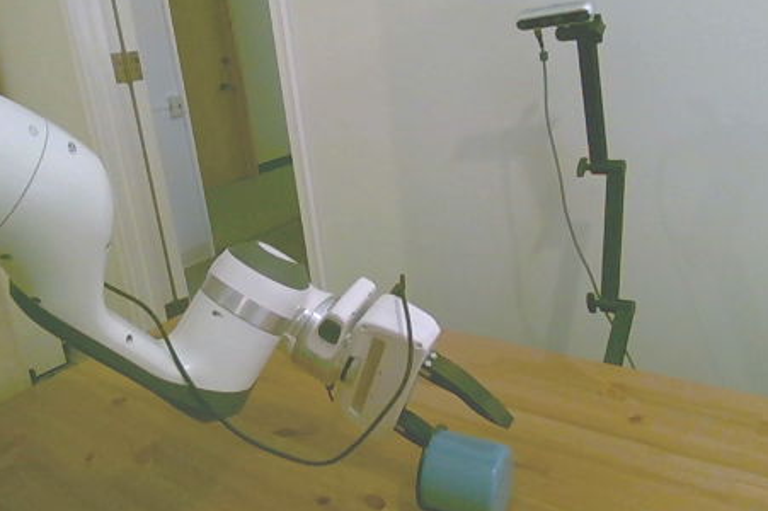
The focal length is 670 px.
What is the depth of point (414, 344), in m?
0.633
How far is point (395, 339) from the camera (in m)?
0.645
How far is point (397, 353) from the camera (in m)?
0.655
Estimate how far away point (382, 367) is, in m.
0.680
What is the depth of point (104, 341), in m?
0.561
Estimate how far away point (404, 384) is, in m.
0.676
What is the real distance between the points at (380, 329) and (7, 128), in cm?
36.4
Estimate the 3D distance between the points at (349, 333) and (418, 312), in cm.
7.1
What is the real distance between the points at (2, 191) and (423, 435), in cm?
48.1
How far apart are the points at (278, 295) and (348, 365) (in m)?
0.121
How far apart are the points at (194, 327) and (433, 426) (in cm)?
28.1
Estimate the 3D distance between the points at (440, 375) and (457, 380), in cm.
1.8
